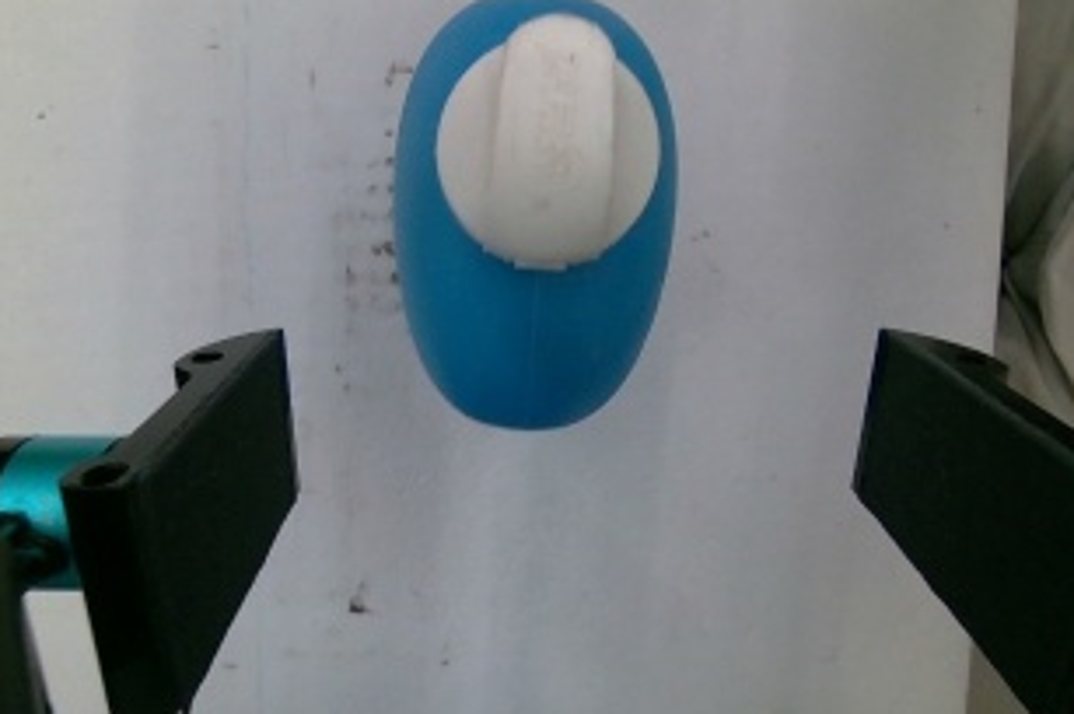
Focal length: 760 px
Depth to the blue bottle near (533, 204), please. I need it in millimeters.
106 mm
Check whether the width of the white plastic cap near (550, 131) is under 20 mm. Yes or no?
No
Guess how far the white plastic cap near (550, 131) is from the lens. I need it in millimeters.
101 mm
